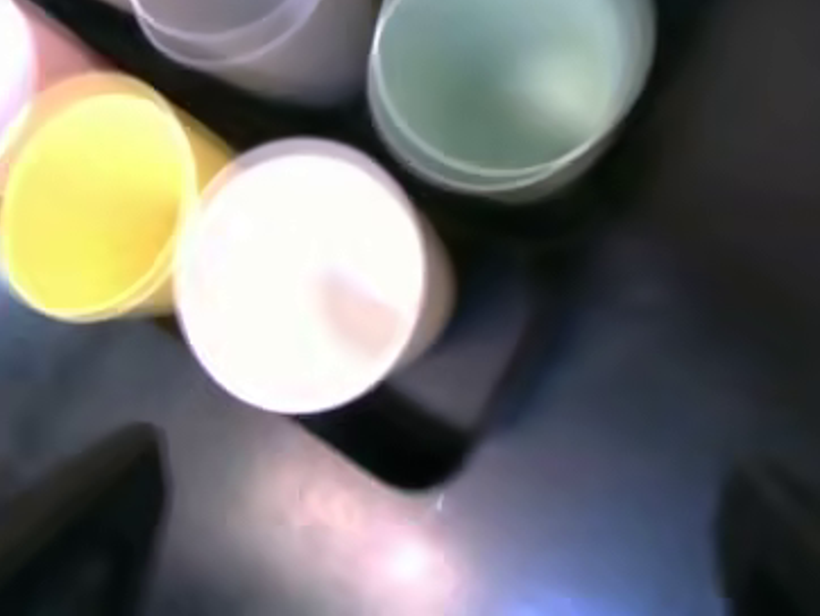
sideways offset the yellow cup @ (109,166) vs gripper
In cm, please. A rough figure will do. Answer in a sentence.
Measured left/right from the fingertips, the yellow cup @ (109,166) sits 11cm to the left.
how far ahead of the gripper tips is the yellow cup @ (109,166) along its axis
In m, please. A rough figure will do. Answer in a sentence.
Along where the gripper points, the separation between its tips and the yellow cup @ (109,166) is 0.15m.
